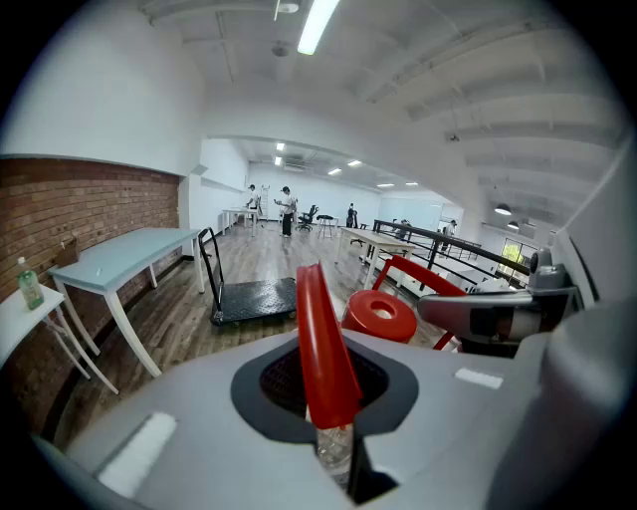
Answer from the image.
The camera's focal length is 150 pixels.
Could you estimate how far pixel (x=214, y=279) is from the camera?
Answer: 0.99 m.
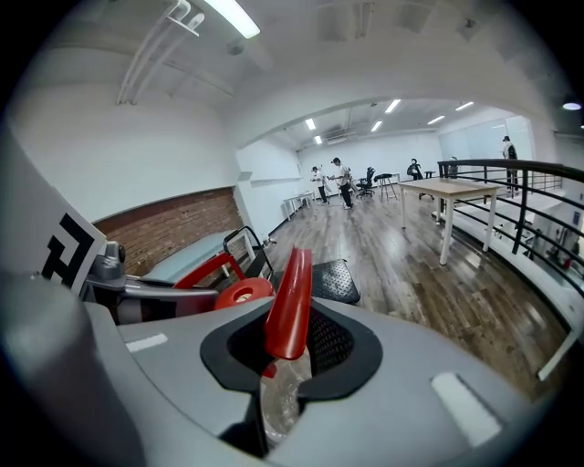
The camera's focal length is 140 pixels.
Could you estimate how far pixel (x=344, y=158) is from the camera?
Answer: 6.00 m.
